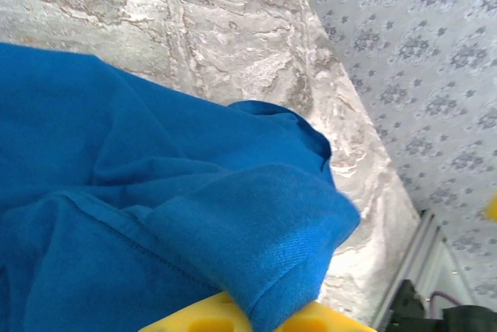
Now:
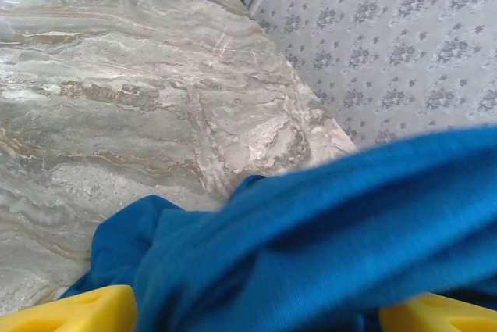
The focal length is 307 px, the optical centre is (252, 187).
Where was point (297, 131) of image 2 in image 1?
[300, 75]
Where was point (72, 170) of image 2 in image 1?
out of view
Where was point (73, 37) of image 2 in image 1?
out of view
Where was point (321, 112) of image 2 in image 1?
[328, 53]
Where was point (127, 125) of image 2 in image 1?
[77, 42]
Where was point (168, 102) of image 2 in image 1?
[139, 15]
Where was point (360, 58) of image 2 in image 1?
out of view
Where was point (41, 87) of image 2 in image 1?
out of view
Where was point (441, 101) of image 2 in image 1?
[469, 59]
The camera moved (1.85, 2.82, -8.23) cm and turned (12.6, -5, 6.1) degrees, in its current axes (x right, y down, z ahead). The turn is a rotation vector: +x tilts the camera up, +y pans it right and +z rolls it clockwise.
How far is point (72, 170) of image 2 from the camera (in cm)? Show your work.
In image 1: out of view, so can't triangulate
Estimated depth ≈ 31.2 cm
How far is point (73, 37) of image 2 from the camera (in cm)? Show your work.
In image 1: out of view, so can't triangulate
Estimated depth ≈ 39.6 cm
